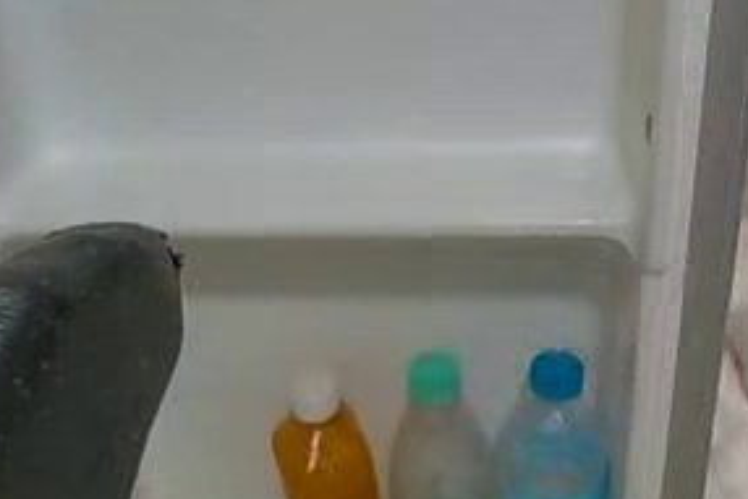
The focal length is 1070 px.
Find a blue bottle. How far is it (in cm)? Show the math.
Position in the image: (555, 453)
Edges: (498, 444), (602, 444)
Size in pixels = 602 - 498 = 104 px
True size ≈ 5.9 cm
Depth = focal length · true size / size in pixels = 1070 · 5.9 / 104 = 60.7 cm
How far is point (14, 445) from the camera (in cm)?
6.6
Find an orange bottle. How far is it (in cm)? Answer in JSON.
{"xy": [328, 479], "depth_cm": 62.2}
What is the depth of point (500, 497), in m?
0.621
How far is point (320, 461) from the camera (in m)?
0.617
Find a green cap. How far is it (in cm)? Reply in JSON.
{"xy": [435, 377], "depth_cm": 59.1}
